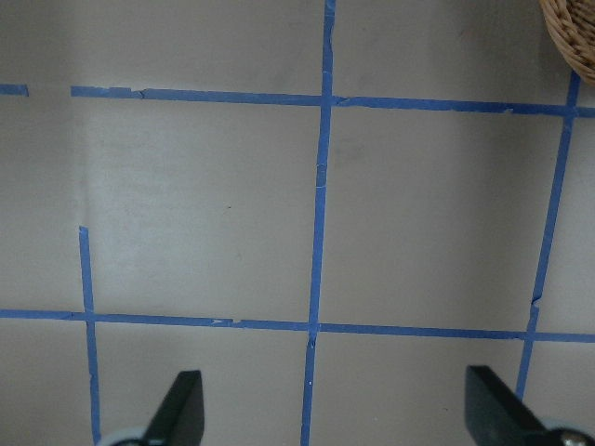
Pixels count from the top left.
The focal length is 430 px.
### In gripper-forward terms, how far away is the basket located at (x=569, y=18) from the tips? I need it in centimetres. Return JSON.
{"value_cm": 19.7}

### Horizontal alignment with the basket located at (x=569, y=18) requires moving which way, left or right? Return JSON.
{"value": "right"}

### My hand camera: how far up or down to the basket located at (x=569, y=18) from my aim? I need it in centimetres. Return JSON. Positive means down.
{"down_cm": -19.7}

